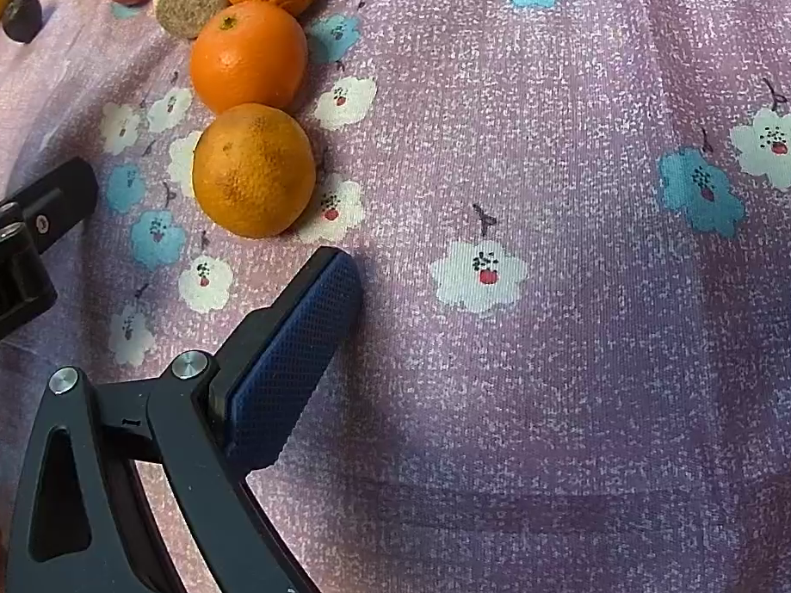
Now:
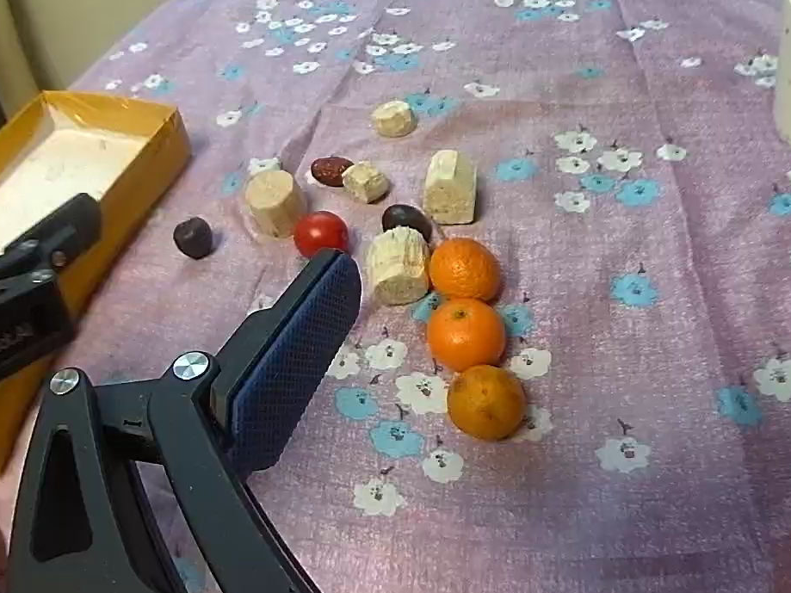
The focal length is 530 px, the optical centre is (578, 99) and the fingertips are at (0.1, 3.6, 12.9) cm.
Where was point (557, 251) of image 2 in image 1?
out of view
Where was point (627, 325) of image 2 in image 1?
[511, 37]
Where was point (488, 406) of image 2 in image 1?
[230, 175]
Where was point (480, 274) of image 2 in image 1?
out of view
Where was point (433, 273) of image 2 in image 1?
out of view
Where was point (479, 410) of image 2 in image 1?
[218, 180]
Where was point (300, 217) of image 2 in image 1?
out of view
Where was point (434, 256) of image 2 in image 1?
out of view
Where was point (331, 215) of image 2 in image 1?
out of view
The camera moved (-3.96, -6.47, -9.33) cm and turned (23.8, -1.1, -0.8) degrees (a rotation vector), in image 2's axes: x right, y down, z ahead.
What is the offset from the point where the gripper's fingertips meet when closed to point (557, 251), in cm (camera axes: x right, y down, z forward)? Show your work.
In image 1: out of view, so can't triangulate
Depth ≈ 27.4 cm
Right of the camera ≈ -1.1 cm
Down from the camera ≈ 8.1 cm
Offset = (right, down, depth) − fingertips = (-1.1, 8.1, 27.4) − (0.1, 3.6, 12.9) = (-1.2, 4.5, 14.5) cm
Is that point where the fingertips would close? no
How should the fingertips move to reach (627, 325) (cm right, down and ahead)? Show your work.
In image 1: (511, 37)
Lens distortion: significant, but it mostly cancels in the depth
Corrected for the turn = (511, 37) rotated by (-23.8, 1.1, 0.8) degrees = (518, 261)
Disparity in x = 518 − 627 = -109 px
Pixels from centre = 518 − 578 = -60 px
Depth = (focal length × move right − pixels from centre × move ahead) ÷ disparity = (530 × (-3.96) − (-60) × (-9.33)) ÷ (-109) = (-2098.8 − 559.8) ÷ (-109) = -2658.6 ÷ (-109) = 24.4 cm
Right of the camera ≈ 2.4 cm
Down from the camera ≈ 11.2 cm
Offset = (right, down, depth) − fingertips = (2.4, 11.2, 24.4) − (0.1, 3.6, 12.9) = (2.3, 7.6, 11.5) cm
Is that point where the fingertips would close? no
